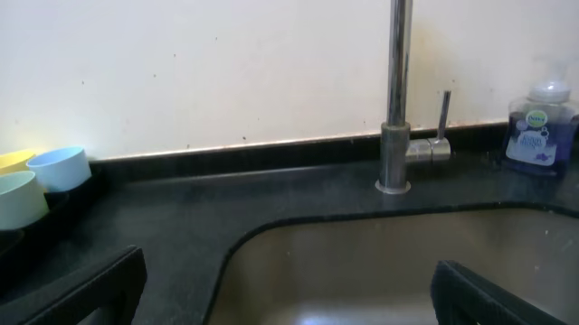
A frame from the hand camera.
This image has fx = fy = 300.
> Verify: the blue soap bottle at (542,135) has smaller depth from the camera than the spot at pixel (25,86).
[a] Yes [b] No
a
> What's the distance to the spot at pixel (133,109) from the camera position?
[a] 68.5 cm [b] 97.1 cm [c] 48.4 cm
c
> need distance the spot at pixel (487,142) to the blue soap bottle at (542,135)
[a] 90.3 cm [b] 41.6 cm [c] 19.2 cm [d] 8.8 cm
d
